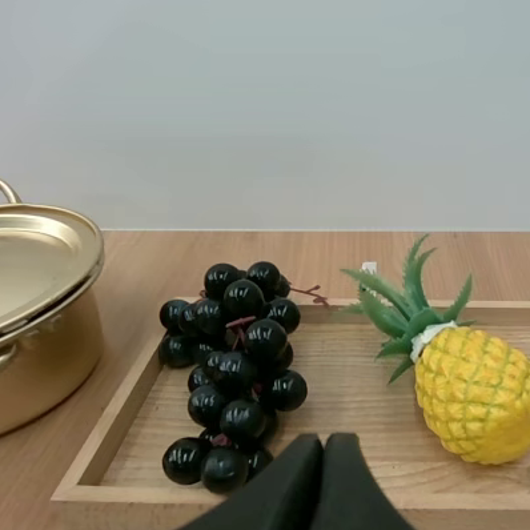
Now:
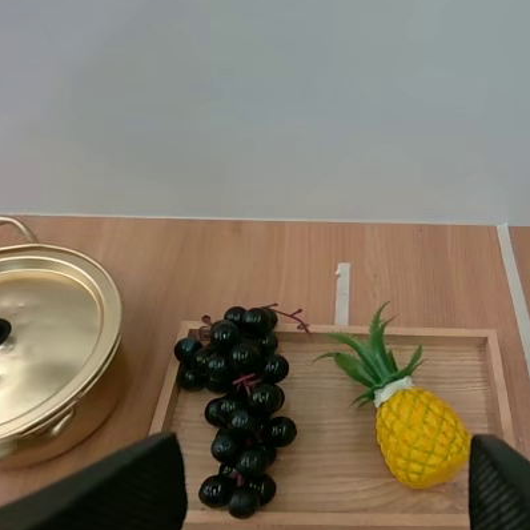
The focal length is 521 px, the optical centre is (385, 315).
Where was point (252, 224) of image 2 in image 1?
[268, 233]
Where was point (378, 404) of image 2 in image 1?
[417, 353]
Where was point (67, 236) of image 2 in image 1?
hidden
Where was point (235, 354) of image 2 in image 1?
[231, 292]
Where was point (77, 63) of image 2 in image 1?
[98, 38]
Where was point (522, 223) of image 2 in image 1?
out of view
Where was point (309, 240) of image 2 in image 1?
[330, 245]
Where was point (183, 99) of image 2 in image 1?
[201, 78]
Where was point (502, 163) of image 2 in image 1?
out of view
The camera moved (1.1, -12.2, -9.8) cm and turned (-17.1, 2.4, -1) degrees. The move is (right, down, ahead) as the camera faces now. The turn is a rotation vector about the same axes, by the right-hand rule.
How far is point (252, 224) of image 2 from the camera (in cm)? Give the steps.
Match in image 1: (268, 233)
Lens distortion: small
With the camera's turn undone = (268, 233) rotated by (17.1, -2.4, 1) degrees = (235, 56)
Shift in y = 56 - 224 = -168 px
Pixels from centre = 56 - 315 = -259 px
Depth = (focal length * move down - pixels from centre * move ahead) / shift = (521 * (-12.2) - (-259) * (-9.8)) / (-168) = (-6356.2 - 2538.2) / (-168) = -8894.4 / (-168) = 52.9 cm
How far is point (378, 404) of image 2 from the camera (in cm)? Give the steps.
Match in image 1: (417, 353)
Lens distortion: small
With the camera's turn undone = (417, 353) rotated by (17.1, -2.4, 1) degrees = (396, 196)
Shift in y = 196 - 404 = -208 px
Pixels from centre = 196 - 315 = -119 px
Depth = (focal length * move down - pixels from centre * move ahead) / shift = (521 * (-12.2) - (-119) * (-9.8)) / (-208) = (-6356.2 - 1166.2) / (-208) = -7522.4 / (-208) = 36.2 cm
